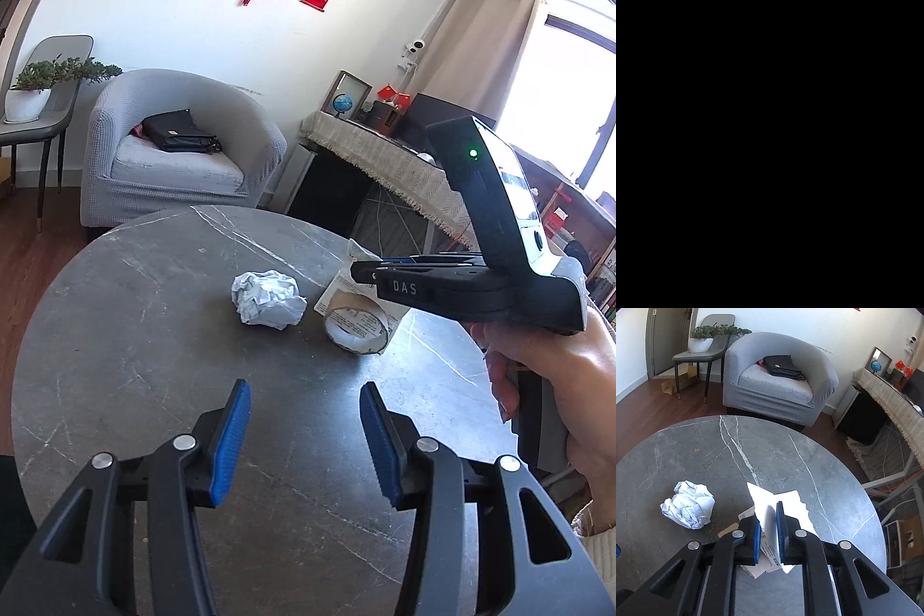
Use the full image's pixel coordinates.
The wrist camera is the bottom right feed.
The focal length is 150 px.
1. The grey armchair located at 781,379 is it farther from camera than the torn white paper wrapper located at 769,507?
yes
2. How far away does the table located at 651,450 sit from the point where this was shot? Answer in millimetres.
Roughly 172 millimetres from the viewpoint.
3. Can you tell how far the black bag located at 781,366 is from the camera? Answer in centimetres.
Looks like 90 centimetres.
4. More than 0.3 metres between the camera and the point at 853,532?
no
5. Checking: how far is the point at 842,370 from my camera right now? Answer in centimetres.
Looks like 110 centimetres.
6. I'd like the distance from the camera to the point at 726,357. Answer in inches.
I'd say 26 inches.
